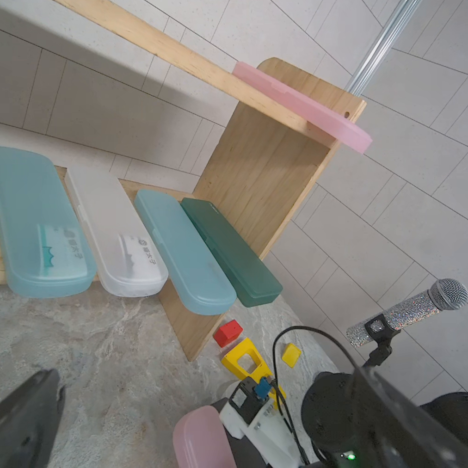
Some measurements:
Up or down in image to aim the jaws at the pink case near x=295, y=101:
up
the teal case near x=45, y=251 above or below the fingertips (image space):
above
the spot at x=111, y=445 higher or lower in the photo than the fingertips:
lower
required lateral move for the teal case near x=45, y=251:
left
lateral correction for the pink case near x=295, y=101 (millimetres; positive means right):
94
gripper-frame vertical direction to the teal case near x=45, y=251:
down
